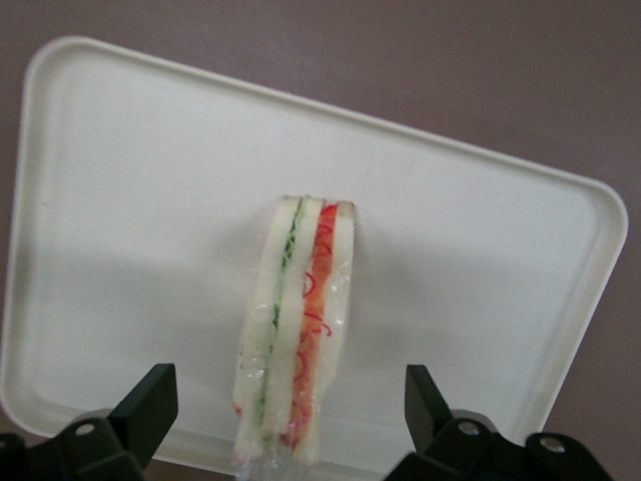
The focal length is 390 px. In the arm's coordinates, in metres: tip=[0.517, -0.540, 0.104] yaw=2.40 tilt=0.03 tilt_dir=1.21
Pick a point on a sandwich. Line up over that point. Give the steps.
Sandwich: pixel (295, 320)
Spot straight below the gripper: (298, 334)
Error right in the image ≈ 0.000 m
Error up in the image ≈ 0.006 m
Image right, in the arm's axes = (cos(yaw), sin(yaw)) = (cos(2.40), sin(2.40)) = (-0.737, 0.675)
Image up, in the arm's axes = (-sin(yaw), cos(yaw)) = (-0.675, -0.737)
Move = error right × image right + error up × image up = 0.000 × (-0.737, 0.675) + 0.006 × (-0.675, -0.737) = (-0.004, -0.004) m
Goal = tip + move = (0.517, -0.540) + (-0.004, -0.004) = (0.513, -0.544) m
Length of the move = √((-0.004)² + (-0.004)²) = 0.006 m
Lined up already (within 0.02 m)? 0.006 < 0.02, so yes
